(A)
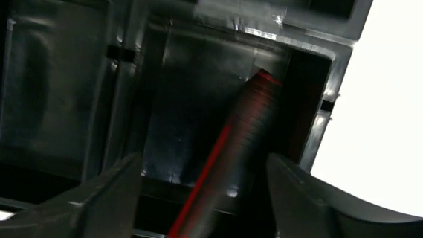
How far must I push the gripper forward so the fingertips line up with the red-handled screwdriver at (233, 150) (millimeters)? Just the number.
30
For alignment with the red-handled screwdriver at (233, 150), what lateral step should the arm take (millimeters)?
20 right
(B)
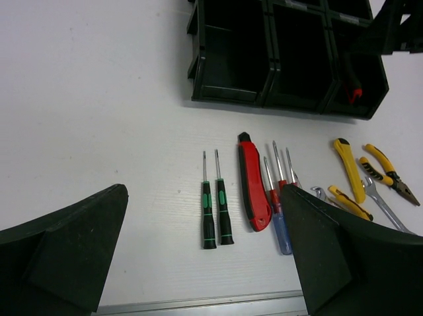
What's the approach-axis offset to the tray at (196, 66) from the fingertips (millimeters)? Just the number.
270
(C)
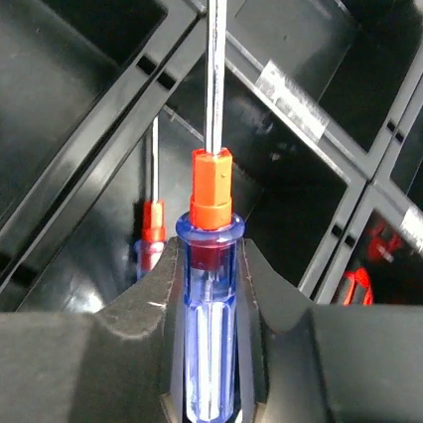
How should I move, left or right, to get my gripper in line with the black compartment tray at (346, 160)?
right
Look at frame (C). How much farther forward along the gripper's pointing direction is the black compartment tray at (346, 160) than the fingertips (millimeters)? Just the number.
62
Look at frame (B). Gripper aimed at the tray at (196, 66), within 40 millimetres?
No.
